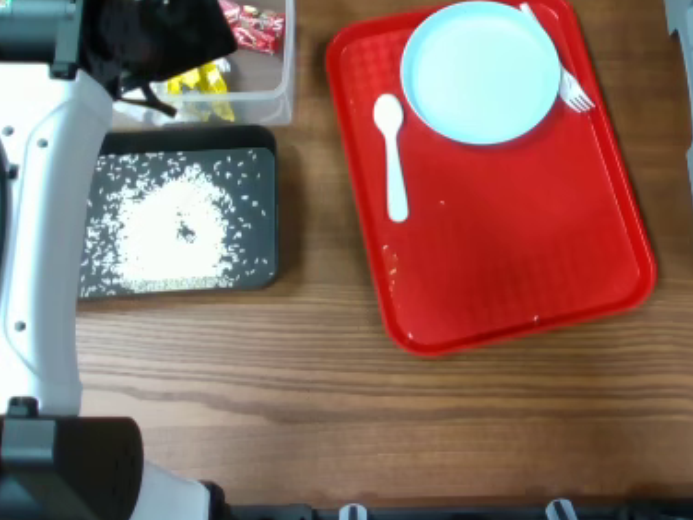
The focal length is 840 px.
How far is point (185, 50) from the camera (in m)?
0.630
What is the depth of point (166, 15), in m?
0.625
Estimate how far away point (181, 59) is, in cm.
63.1
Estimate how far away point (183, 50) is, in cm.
63.0
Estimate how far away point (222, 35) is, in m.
0.652
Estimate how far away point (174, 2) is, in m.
0.624
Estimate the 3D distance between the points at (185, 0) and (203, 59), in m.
0.044
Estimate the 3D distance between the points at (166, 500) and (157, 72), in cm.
31.5
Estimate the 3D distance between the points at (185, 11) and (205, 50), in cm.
3.1
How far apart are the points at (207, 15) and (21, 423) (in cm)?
36.1
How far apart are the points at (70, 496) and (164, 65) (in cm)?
33.2
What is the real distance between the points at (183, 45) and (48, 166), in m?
0.228
